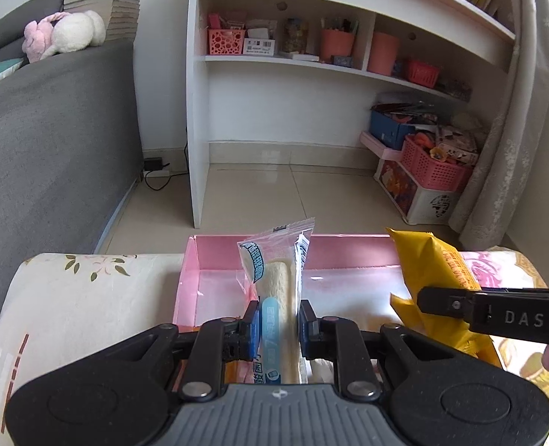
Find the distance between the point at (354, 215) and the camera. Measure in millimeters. 933mm, roughly.
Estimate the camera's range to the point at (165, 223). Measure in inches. The point at (165, 223) sits about 30.7in away.
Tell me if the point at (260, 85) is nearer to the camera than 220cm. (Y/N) Y
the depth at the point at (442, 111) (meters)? Looks like 0.874m.
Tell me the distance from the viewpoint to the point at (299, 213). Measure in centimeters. Maybe 90.1cm.
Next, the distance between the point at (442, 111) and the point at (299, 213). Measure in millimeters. Roughly 691mm in a straight line.
